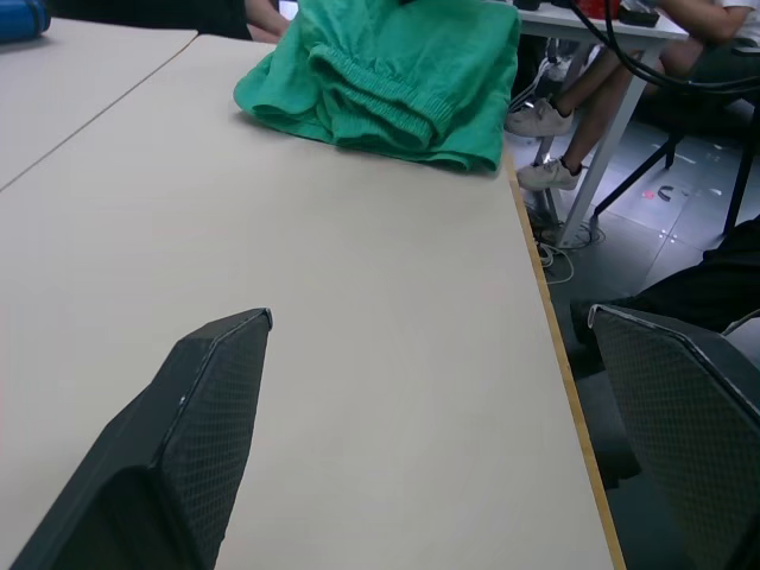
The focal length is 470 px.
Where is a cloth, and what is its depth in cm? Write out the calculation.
Location: (407, 82)
Opposite edges: (274, 49), (509, 91)
Span in the image = √((509 − 274)² + (91 − 49)²) = 239 px
Actual span ≈ 22.3 cm
Distance = focal length × actual span / span in the image = 470 × 22.3 / 239 = 43.9 cm
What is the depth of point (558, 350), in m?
0.261
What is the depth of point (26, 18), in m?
0.498
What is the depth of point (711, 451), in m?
0.067
